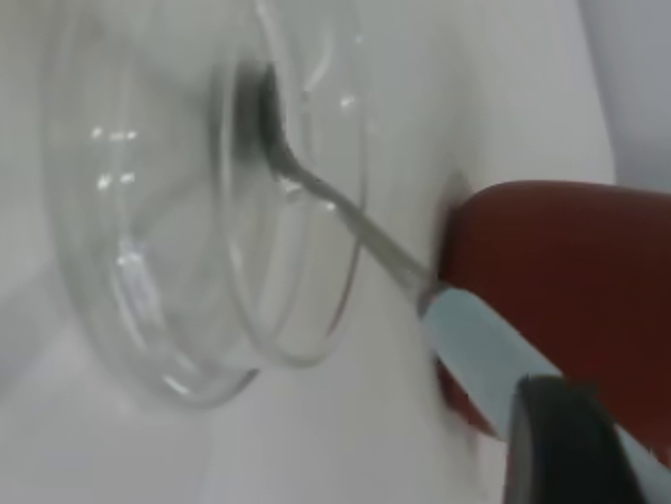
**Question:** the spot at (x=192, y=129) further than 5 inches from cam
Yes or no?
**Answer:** Yes.

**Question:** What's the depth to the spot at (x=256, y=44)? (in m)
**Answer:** 0.237 meters.

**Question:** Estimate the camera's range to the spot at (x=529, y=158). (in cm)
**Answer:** 58.4 centimeters.

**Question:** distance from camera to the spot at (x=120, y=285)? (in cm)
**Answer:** 18.7 centimeters.

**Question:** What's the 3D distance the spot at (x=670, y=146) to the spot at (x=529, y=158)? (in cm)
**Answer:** 48.0 centimeters.

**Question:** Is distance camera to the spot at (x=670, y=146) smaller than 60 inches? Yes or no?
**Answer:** Yes.

